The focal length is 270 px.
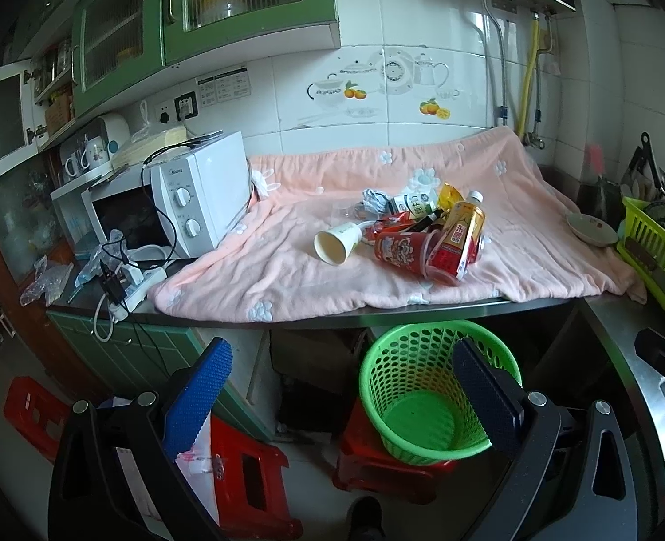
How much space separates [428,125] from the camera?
70.7cm

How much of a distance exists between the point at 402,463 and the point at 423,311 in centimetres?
36.3

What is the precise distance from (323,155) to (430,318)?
0.568m

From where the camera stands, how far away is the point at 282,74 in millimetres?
637

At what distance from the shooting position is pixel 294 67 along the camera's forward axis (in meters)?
0.624

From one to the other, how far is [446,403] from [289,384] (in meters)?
0.646

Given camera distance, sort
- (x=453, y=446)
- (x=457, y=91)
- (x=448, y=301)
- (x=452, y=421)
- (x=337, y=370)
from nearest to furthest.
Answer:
1. (x=448, y=301)
2. (x=453, y=446)
3. (x=452, y=421)
4. (x=457, y=91)
5. (x=337, y=370)

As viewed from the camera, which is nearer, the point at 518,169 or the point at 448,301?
the point at 448,301

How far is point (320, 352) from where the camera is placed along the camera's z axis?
2.803ft

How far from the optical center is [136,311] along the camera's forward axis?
47.6cm

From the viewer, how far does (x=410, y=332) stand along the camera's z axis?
478 millimetres

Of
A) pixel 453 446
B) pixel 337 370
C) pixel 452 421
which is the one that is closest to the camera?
pixel 453 446

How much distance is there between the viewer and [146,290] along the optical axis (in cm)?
50.3

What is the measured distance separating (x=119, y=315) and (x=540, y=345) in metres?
1.198

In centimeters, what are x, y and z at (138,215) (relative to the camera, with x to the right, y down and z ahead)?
(-48.9, -13.2, 54.9)

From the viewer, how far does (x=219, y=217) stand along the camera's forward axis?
0.591 m

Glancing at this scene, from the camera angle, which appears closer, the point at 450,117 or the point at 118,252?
the point at 118,252

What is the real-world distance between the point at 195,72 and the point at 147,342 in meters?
0.719

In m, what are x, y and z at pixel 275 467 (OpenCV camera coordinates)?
(-0.195, 0.653, 0.721)

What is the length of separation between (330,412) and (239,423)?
1.109ft

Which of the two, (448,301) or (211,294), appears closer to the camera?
(448,301)

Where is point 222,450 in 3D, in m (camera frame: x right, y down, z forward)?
(-0.248, 0.399, 0.475)

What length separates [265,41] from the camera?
1.334 ft
